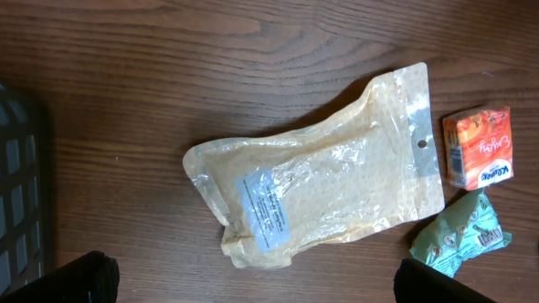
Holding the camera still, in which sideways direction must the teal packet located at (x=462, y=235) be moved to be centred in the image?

left

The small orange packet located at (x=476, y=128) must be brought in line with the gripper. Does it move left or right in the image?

left

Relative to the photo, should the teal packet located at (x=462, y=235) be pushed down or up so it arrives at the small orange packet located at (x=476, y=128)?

up

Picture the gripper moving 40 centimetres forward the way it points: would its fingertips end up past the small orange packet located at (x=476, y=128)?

Yes.

